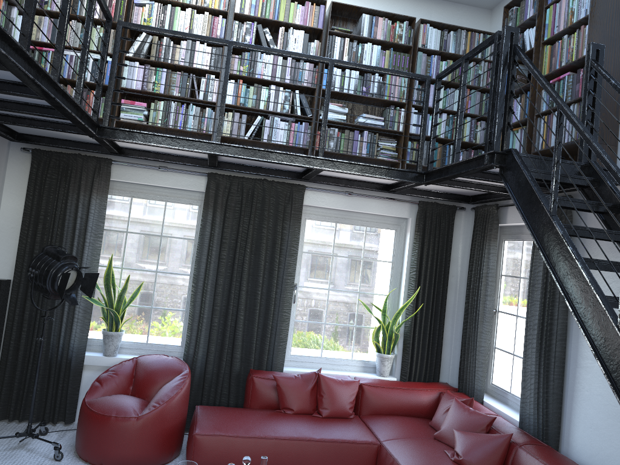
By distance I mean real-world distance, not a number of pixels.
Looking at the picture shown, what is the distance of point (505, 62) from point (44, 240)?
4025 millimetres

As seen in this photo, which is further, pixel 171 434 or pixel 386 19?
pixel 386 19

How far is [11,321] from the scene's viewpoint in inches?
184

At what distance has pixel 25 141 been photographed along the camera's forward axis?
477 centimetres

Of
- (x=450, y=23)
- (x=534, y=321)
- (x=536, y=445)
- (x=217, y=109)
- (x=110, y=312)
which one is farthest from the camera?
(x=450, y=23)

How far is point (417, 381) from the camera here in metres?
5.31

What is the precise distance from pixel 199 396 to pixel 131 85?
2.88m

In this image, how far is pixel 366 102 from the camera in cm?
530

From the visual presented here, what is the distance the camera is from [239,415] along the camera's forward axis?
4.34m

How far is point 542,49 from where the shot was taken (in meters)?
4.18

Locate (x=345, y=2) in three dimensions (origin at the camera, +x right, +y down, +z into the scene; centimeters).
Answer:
(36, -212, 545)

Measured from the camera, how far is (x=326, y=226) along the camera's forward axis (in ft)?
17.9

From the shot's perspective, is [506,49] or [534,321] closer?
[506,49]

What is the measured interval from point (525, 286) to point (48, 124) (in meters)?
4.14

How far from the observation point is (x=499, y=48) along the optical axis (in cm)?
352

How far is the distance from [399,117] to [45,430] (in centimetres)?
417

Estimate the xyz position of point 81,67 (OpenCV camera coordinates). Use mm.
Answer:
(-1490, -936, 3498)

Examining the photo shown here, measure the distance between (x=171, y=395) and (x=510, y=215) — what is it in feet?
10.8

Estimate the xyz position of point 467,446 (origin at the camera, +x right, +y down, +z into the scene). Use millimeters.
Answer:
(1124, 1679, 3823)

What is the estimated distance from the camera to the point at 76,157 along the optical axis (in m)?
4.81

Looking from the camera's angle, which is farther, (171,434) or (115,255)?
(115,255)

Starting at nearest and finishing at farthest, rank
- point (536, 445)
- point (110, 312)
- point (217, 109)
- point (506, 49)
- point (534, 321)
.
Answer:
point (506, 49), point (536, 445), point (534, 321), point (110, 312), point (217, 109)

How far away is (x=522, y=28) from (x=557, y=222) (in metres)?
2.47
